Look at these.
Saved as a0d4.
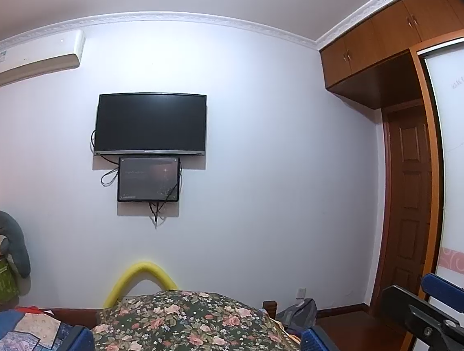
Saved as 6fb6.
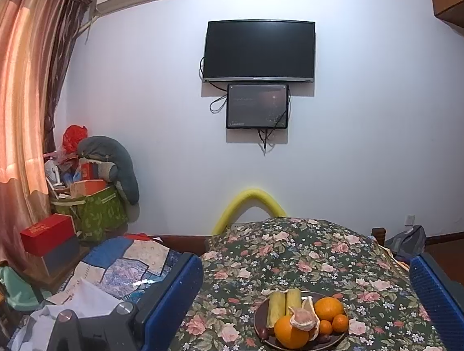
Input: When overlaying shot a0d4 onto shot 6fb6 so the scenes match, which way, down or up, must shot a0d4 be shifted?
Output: Up
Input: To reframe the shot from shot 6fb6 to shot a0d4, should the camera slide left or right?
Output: Right
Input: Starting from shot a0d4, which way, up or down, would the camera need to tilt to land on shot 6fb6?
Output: Down
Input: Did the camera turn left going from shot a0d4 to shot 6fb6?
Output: Yes
